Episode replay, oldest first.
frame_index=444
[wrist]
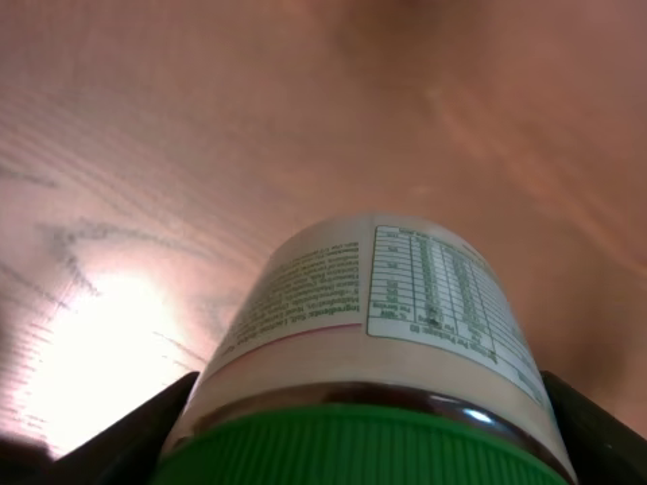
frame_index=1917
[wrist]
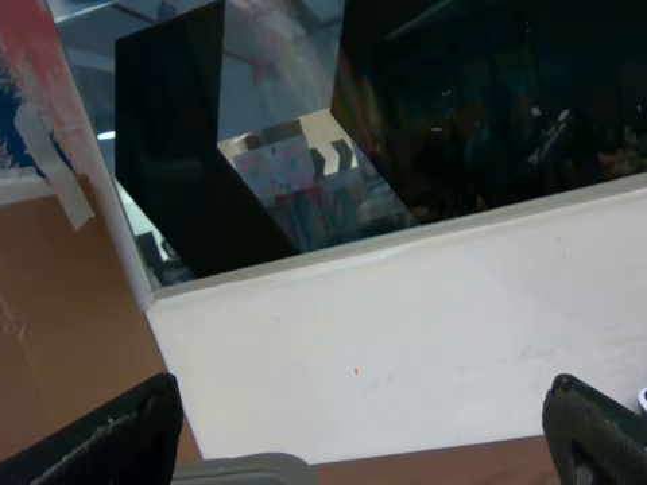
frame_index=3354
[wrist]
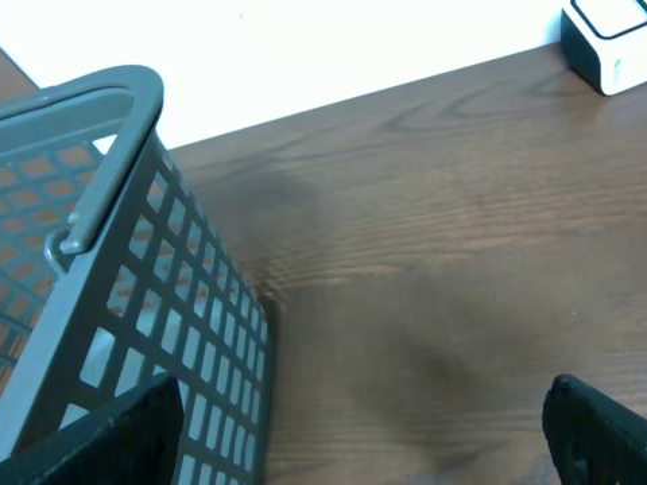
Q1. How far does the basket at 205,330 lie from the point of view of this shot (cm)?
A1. Somewhere near 31.1 cm.

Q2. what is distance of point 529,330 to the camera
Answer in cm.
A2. Close to 38.0 cm.

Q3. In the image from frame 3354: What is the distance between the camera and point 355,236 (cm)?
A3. Looks like 52.3 cm.

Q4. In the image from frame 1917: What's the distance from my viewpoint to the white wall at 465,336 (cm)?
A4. Roughly 69.2 cm.

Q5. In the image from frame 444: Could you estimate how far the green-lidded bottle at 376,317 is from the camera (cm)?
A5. The depth is 6.9 cm.

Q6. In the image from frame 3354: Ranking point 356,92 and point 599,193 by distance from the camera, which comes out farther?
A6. Point 356,92 sits farther back.

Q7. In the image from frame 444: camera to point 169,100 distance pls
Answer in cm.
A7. 30.8 cm or so.

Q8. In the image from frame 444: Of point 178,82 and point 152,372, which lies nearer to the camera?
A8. Point 178,82 is closest.

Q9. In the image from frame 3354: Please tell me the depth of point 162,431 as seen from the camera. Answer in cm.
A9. About 9.1 cm.

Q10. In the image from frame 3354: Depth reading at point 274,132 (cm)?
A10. Maybe 71.9 cm.

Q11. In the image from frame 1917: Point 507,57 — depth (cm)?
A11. I'd estimate 62.8 cm.

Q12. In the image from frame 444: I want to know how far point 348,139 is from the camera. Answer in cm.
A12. It's about 34.3 cm away.

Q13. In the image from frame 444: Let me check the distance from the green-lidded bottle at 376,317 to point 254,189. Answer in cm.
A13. About 27.9 cm.

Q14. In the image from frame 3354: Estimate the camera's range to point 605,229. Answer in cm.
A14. It's 41.1 cm away.

